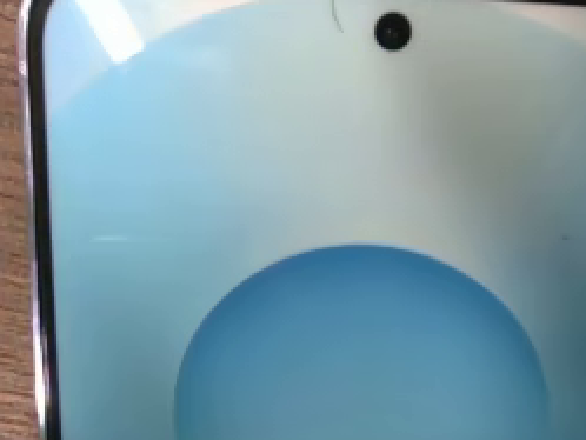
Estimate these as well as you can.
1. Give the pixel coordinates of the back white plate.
no back white plate in view
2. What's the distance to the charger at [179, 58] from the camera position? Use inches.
not in view
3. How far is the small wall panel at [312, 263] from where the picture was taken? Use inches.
can't see any small wall panel
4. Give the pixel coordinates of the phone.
[365, 335]
